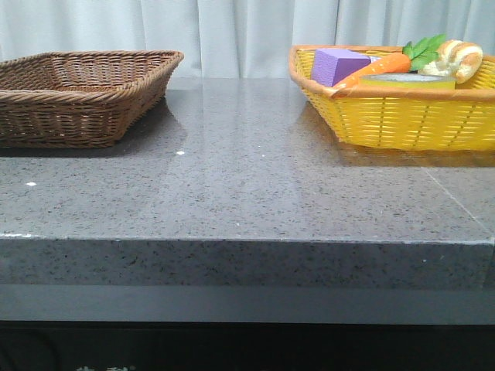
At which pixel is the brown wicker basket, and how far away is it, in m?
(74, 99), 0.350 m
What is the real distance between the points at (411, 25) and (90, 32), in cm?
67.8
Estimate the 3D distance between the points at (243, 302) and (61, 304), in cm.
14.2
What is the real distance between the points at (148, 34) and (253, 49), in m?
0.222
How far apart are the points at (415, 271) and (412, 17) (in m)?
0.693
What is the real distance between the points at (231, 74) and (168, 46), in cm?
14.6
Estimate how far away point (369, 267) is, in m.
0.257
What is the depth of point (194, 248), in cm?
25.5
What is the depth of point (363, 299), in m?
0.293
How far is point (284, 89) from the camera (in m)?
0.861
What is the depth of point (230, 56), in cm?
81.8
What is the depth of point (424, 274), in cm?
25.9
